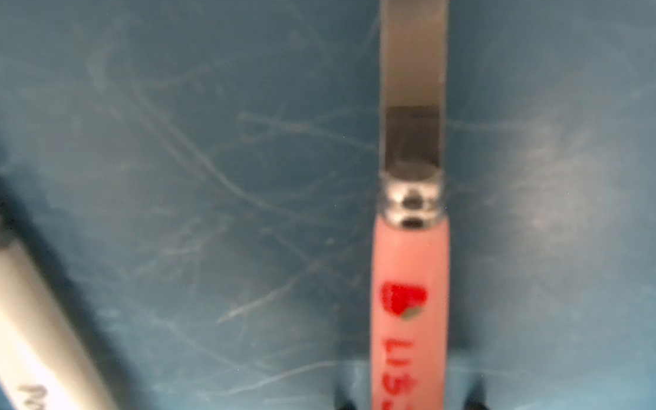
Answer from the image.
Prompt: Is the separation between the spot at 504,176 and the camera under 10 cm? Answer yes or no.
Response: yes

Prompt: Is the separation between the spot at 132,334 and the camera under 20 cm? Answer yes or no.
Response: yes

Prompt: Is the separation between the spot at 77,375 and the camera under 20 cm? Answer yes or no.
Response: yes

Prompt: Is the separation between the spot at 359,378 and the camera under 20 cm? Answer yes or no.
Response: yes

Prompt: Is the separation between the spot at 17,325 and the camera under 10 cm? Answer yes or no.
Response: yes

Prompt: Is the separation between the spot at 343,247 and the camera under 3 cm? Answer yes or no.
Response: no

